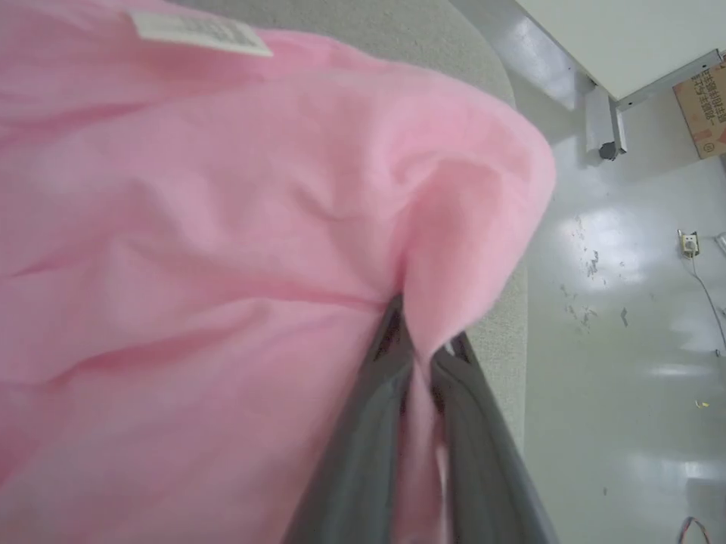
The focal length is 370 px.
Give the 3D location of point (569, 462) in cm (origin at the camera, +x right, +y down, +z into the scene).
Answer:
(46.9, 43.5, 79.7)

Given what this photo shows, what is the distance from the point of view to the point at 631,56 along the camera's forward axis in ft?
3.131

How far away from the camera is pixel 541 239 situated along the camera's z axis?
90.3 centimetres

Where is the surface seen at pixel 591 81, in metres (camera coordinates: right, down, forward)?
(0.772, -0.650, 1.174)

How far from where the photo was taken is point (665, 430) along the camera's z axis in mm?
1031

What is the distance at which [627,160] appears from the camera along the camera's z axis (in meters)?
1.261

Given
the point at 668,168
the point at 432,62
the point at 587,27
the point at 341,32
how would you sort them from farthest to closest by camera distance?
the point at 668,168 → the point at 587,27 → the point at 432,62 → the point at 341,32

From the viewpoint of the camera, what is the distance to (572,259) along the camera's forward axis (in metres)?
0.959

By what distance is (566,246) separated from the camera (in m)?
0.956

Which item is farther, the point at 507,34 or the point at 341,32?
the point at 507,34

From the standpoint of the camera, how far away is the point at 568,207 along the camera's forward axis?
3.275 feet

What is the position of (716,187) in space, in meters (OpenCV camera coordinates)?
(1.884, -0.457, 1.758)

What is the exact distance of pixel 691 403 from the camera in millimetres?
1143

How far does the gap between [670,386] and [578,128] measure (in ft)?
2.906

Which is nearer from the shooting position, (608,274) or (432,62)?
(432,62)

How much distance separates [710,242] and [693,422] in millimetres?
910

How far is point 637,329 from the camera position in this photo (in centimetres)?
105.5

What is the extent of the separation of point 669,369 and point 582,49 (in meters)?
1.032

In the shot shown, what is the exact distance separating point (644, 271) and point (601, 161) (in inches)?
15.75

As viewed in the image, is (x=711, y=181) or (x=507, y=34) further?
(x=711, y=181)

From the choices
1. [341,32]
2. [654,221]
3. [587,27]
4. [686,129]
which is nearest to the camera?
[341,32]

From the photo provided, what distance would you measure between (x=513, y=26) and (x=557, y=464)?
1.156 meters

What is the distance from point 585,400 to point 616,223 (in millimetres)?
608
